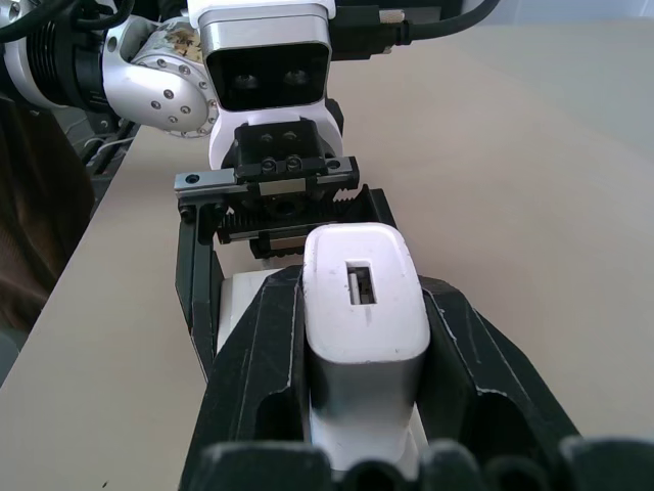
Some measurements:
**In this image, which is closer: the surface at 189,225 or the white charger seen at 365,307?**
It's the white charger seen at 365,307.

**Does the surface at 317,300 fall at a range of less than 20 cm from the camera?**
Yes.

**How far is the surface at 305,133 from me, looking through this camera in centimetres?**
Roughly 16.2 cm from the viewpoint.

